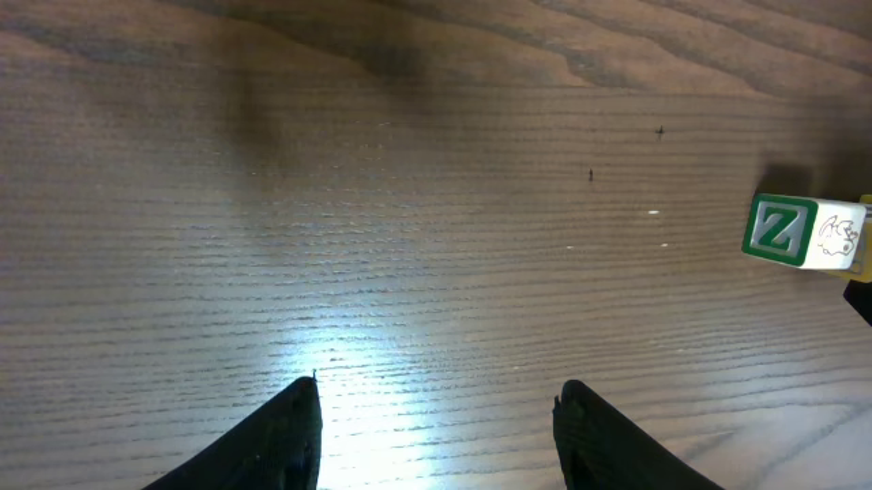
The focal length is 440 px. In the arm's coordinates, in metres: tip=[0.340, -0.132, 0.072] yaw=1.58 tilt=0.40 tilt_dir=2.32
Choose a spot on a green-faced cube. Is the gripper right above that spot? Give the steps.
Green-faced cube: pixel (804, 230)
Spot straight below the gripper: (374, 294)
Error right in the image: about 0.183 m
Error up in the image: about 0.023 m
Image right, in the arm's axes = (cos(yaw), sin(yaw)) = (cos(1.58), sin(1.58)) = (-0.009, 1.000)
Image up, in the arm's axes = (-sin(yaw), cos(yaw)) = (-1.000, -0.009)
Move = error right * image right + error up * image up = 0.183 * (-0.009, 1.000) + 0.023 * (-1.000, -0.009) = (-0.025, 0.183) m
Target = tip + move = (0.340, -0.132) + (-0.025, 0.183) = (0.315, 0.051) m
Distance to move = sqrt((-0.025)^2 + 0.183^2) = 0.185 m
Lined up (within 0.02 m)? 0.185 >= 0.02, so no
